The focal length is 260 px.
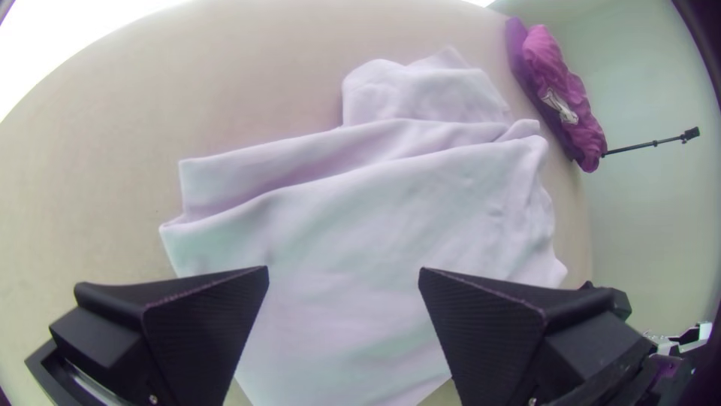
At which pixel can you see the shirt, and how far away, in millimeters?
[360,204], 123 millimeters

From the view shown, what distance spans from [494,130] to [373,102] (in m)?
0.09

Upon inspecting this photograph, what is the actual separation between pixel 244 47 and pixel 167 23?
0.07 meters

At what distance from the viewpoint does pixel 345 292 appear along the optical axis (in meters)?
0.12

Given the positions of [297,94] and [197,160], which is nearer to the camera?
[197,160]

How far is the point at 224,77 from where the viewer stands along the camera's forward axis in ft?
0.47

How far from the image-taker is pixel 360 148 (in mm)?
132

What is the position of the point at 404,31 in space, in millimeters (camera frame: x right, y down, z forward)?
(62, -178, 211)

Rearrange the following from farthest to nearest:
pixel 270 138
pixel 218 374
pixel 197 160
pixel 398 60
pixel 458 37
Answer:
pixel 458 37 > pixel 398 60 > pixel 270 138 > pixel 197 160 > pixel 218 374

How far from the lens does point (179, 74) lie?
13.0 centimetres

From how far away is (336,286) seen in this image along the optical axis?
4.91 inches

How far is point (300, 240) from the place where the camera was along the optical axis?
0.12 metres

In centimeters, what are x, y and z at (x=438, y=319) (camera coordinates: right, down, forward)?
(3.7, 4.3, 8.9)

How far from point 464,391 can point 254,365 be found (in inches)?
3.82

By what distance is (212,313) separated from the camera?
0.214ft

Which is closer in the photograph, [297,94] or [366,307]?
[366,307]

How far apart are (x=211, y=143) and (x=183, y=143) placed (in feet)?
0.06

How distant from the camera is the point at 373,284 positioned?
0.415ft
